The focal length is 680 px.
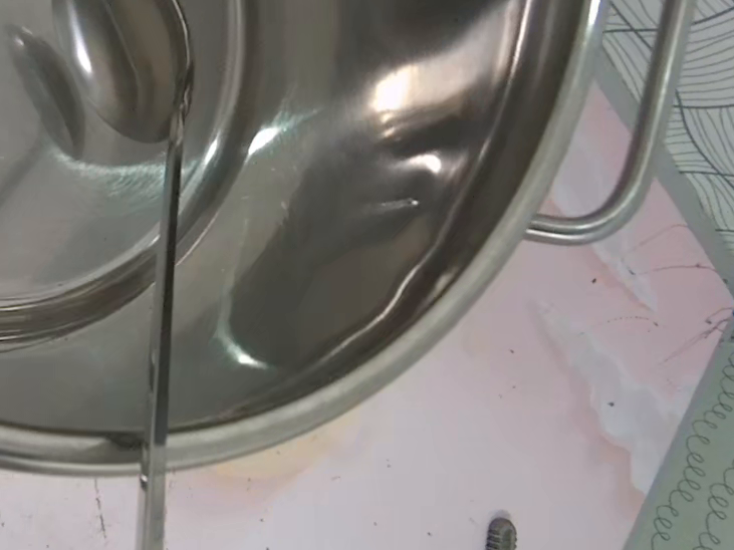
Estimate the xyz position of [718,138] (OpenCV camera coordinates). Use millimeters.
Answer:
(224, -87, 581)

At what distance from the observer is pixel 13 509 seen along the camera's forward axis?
262 mm

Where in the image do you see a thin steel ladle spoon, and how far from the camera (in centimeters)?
(124, 36), 22.3 centimeters

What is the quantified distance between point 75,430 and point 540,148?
0.142m

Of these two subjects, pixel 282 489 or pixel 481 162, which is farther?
pixel 282 489

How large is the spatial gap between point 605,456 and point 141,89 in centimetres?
43.5

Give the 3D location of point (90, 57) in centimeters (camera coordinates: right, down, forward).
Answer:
(-9.8, -7.4, 22.9)

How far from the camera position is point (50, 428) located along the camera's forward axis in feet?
0.370

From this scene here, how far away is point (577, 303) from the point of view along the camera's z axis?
0.519 m

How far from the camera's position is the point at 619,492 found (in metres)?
0.566

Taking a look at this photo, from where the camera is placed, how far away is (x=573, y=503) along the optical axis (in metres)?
0.531

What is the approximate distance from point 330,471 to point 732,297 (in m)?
0.395

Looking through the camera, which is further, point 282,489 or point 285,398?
point 282,489

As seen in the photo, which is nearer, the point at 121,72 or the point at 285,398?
the point at 285,398

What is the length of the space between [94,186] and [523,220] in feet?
0.576

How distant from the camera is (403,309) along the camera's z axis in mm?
186

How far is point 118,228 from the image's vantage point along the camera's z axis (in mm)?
288

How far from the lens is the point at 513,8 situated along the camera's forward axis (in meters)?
0.227
